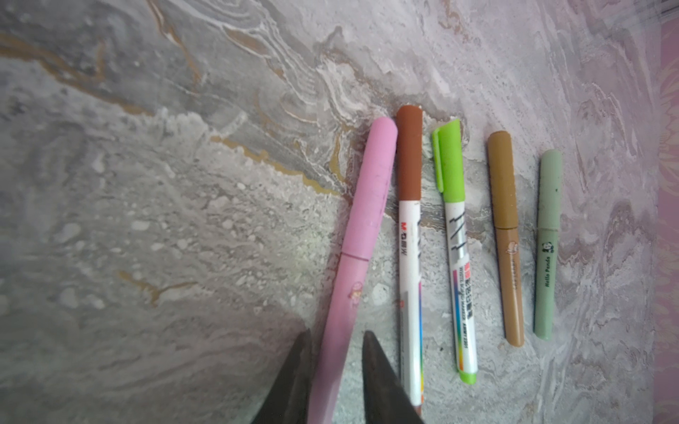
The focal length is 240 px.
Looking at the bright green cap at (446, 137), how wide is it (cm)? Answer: 1.4 centimeters
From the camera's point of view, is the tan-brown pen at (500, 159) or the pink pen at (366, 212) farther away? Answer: the tan-brown pen
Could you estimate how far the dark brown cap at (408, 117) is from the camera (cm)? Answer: 11.3 centimeters
